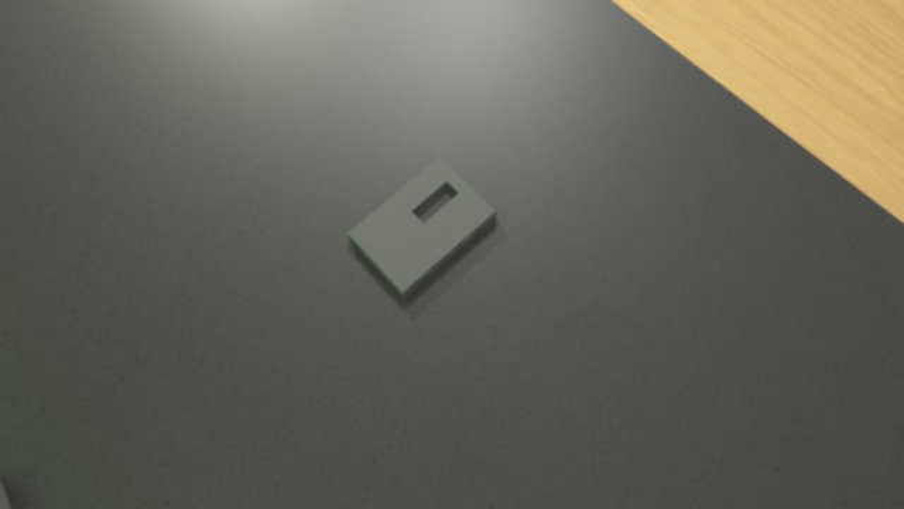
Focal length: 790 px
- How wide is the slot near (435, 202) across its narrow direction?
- About 9 mm
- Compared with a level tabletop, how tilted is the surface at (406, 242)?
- About 0°
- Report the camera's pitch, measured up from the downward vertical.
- About 17°
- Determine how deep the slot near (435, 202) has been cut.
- About 6 mm
